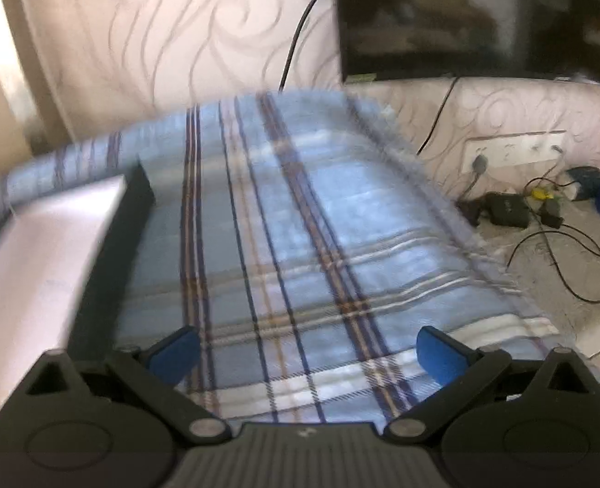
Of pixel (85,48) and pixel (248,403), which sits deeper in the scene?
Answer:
Pixel (85,48) is the more distant one.
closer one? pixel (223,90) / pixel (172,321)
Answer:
Pixel (172,321) is closer.
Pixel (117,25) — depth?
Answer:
About 37 cm.
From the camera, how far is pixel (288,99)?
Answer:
37 cm.
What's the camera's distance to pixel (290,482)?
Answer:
The depth is 4 cm.
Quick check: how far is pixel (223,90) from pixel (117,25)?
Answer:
Estimated: 21 cm.
